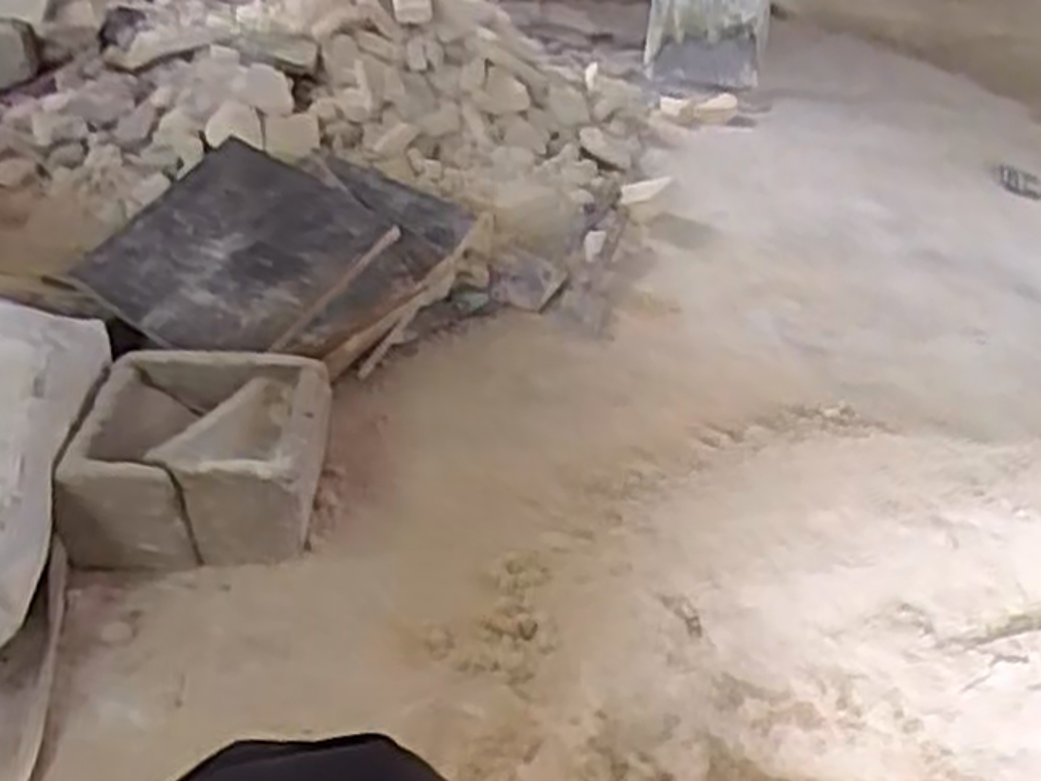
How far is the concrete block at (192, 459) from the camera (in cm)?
105.8
